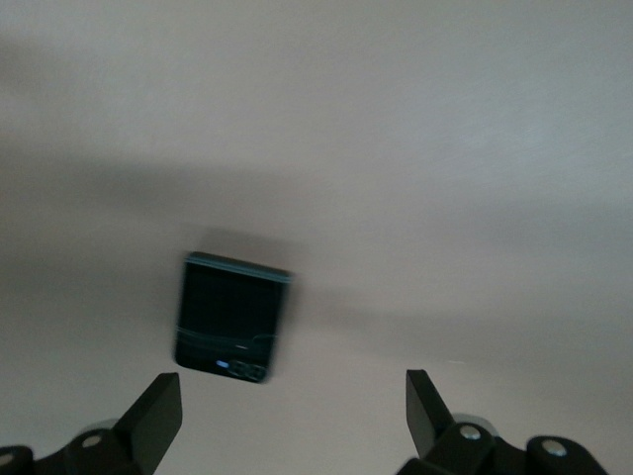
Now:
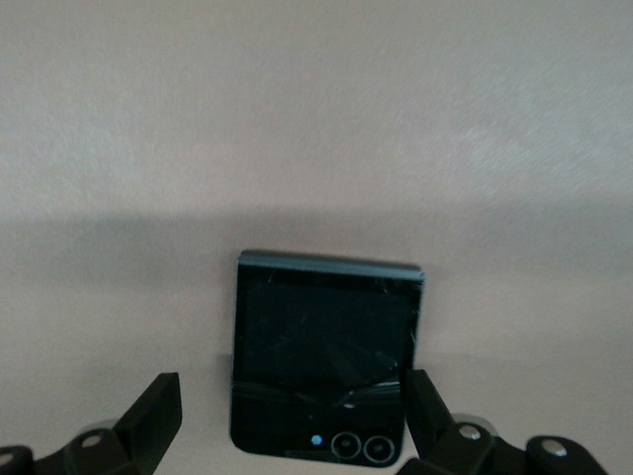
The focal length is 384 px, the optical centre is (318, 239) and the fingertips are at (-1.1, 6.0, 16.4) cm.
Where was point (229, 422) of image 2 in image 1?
[174, 349]
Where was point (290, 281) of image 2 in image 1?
[216, 275]
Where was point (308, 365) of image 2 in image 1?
[220, 321]
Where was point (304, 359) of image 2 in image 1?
[219, 317]
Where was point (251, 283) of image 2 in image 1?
[194, 274]
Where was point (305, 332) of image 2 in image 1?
[221, 303]
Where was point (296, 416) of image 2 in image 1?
[211, 350]
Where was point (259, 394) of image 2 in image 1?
[192, 337]
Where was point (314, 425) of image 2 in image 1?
[220, 354]
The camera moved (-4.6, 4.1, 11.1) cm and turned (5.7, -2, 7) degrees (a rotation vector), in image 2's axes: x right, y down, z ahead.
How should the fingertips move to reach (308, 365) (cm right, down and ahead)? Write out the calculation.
Same point in image 1: (220, 321)
Lens distortion: small
With the camera's turn undone = (220, 321) rotated by (-5.7, 2, -7) degrees = (245, 372)
Shift in x = 245 − 308 = -63 px
Pixels from centre = 245 − 318 = -73 px
Depth = (focal length × move right − pixels from centre × move ahead) / shift = (384 × (-4.6) − (-73) × 11.1) / (-63) = (-1766.4 − (-810.3)) / (-63) = -956.1 / (-63) = 15.2 cm
Right of the camera = (x − centre x) × depth / focal length = (308 − 318) × 15.2 / 384 = -0.4 cm
Down from the camera = (y − centre y) × depth / focal length = (365 − 239) × 15.2 / 384 = 5.0 cm
Offset = (right, down, depth) − fingertips = (-0.4, 5.0, 15.2) − (-1.1, 6.0, 16.4) = (0.7, -1.0, -1.2) cm
Between the fingers? maybe
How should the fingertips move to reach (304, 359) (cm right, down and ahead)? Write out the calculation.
Same point in image 1: (219, 317)
Lens distortion: small
With the camera's turn undone = (219, 317) rotated by (-5.7, 2, -7) degrees = (243, 368)
Shift in x = 243 − 304 = -61 px
Pixels from centre = 243 − 318 = -75 px
Depth = (focal length × move right − pixels from centre × move ahead) / shift = (384 × (-4.6) − (-75) × 11.1) / (-61) = (-1766.4 − (-832.5)) / (-61) = -933.9 / (-61) = 15.3 cm
Right of the camera = (x − centre x) × depth / focal length = (304 − 318) × 15.3 / 384 = -0.6 cm
Down from the camera = (y − centre y) × depth / focal length = (359 − 239) × 15.3 / 384 = 4.8 cm
Offset = (right, down, depth) − fingertips = (-0.6, 4.8, 15.3) − (-1.1, 6.0, 16.4) = (0.5, -1.2, -1.1) cm
Between the fingers? maybe
